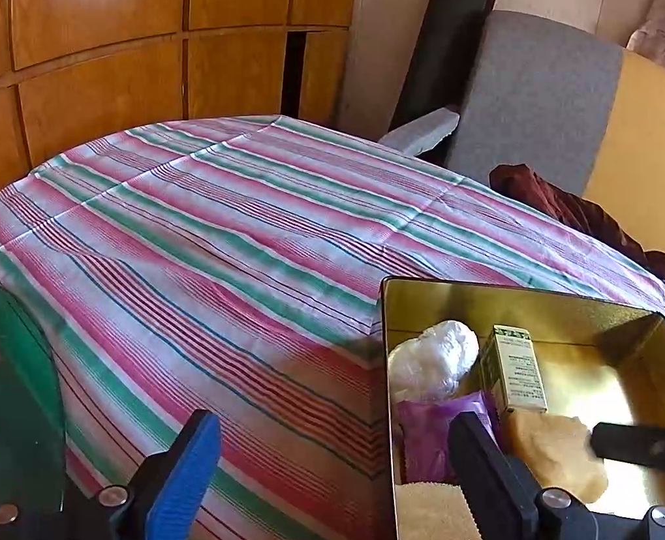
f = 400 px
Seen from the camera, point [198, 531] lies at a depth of 0.163 meters.
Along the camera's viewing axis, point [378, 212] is 0.439 meters out.
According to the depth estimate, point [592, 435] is 0.146 meters from the camera.
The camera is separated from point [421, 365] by 0.229 meters.
